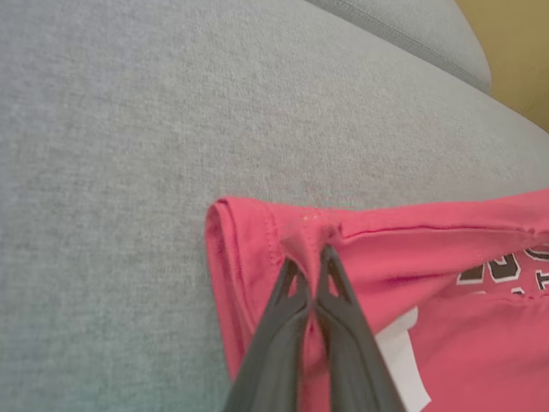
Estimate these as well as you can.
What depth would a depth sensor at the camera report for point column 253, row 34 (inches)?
8.7 inches.
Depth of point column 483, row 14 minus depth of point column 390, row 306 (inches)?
23.9 inches.
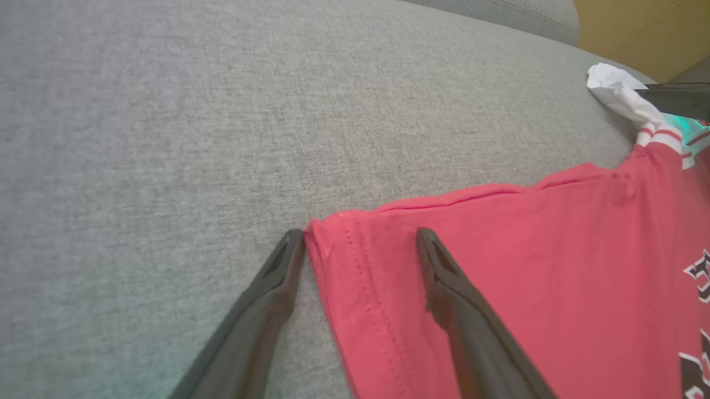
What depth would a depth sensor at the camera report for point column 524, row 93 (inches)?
8.0 inches.
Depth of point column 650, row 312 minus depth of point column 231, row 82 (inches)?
1.2 inches.
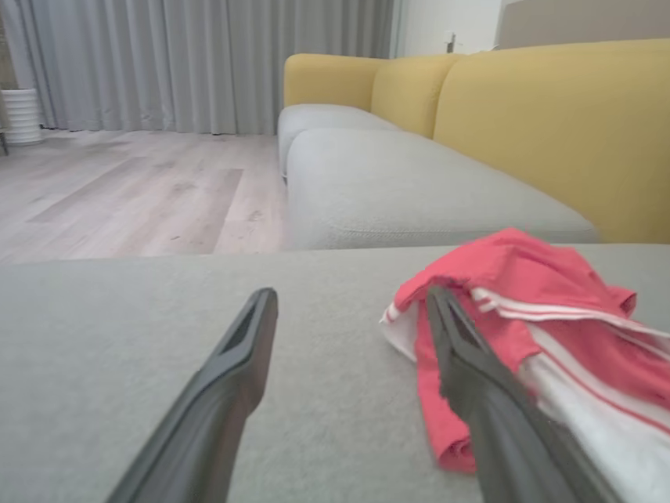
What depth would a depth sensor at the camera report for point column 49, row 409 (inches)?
8.5 inches.
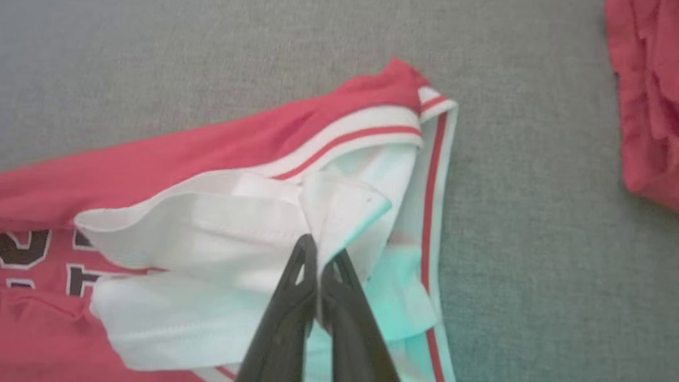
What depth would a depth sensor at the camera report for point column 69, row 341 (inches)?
5.5 inches.
